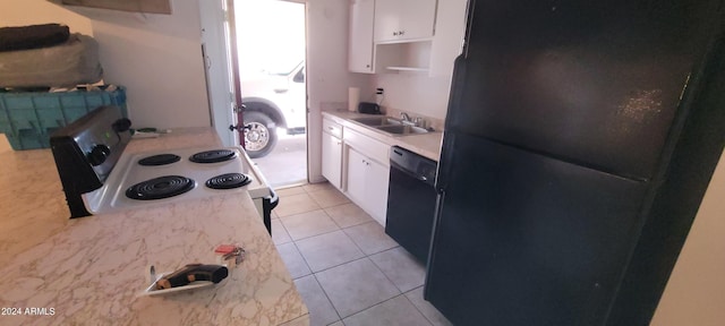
The distance between the lens and the spot at pixel (564, 211) is 104.3 centimeters.
The estimated depth of the stove burner coil at (160, 188) from the camera is 107.7 centimeters.
Of the two, the spot at pixel (696, 168) and the spot at pixel (39, 143), the one nearest the camera is the spot at pixel (696, 168).
